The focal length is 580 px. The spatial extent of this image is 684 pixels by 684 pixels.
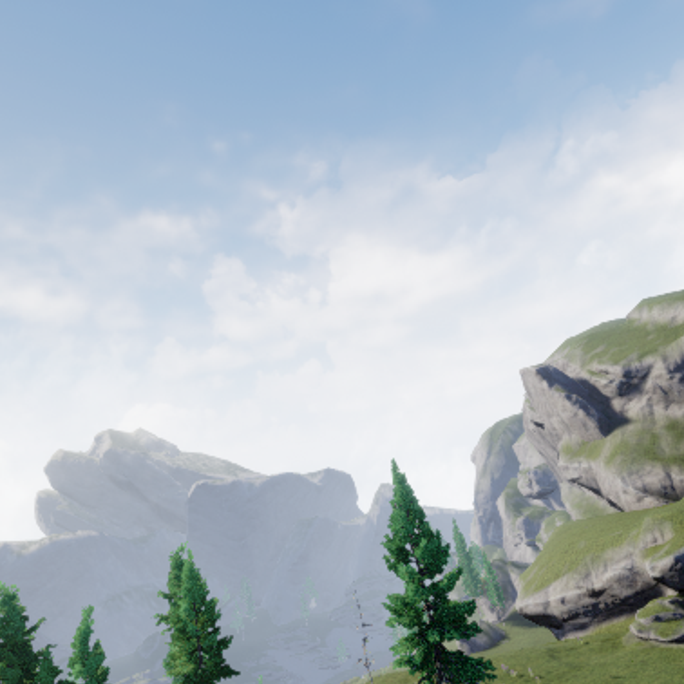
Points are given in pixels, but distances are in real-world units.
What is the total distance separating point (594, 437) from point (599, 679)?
4051cm

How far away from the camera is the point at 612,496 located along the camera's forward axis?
70.0m

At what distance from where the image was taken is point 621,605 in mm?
53267

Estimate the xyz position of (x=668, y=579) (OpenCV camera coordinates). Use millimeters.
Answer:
(25497, 18622, 48917)

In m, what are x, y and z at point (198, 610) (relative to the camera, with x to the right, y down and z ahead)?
(-10.94, 19.83, 43.45)

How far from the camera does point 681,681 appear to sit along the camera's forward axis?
38.5 metres

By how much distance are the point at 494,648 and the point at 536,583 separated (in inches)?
881

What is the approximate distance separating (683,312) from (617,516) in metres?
28.9

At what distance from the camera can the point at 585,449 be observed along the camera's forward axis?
78.0 metres

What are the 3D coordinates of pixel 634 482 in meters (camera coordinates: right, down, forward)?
(31.56, 15.09, 66.88)

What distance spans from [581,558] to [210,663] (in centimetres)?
3597

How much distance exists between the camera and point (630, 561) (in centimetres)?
5326

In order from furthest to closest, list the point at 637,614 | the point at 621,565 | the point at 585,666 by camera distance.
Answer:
the point at 621,565, the point at 637,614, the point at 585,666

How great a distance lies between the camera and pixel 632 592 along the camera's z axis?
52614 mm

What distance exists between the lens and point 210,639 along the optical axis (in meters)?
37.8

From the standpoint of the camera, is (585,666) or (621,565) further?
(621,565)

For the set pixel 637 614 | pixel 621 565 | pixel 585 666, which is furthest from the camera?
pixel 621 565

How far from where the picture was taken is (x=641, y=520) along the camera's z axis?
186 ft

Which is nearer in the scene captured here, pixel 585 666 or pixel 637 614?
pixel 585 666

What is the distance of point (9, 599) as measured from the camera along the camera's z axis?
36925 mm

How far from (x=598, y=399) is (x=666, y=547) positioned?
3232cm

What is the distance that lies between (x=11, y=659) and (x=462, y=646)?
192 feet
